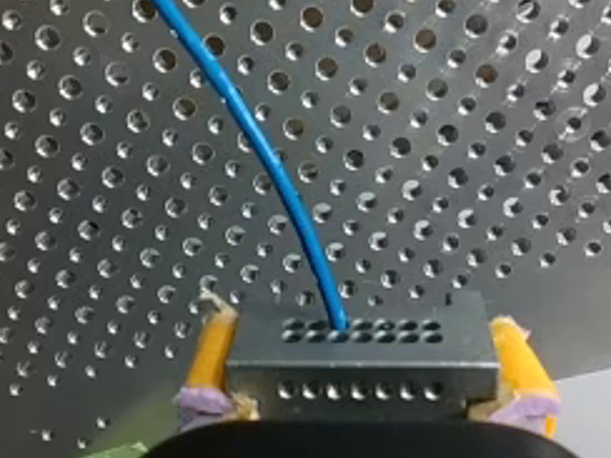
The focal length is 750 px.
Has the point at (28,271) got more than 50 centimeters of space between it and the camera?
No.
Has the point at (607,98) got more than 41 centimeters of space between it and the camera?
No.
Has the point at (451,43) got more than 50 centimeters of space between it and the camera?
No.
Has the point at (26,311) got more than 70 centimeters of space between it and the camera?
No.
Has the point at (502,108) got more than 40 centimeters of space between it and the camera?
No.
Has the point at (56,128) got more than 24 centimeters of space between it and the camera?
Yes.
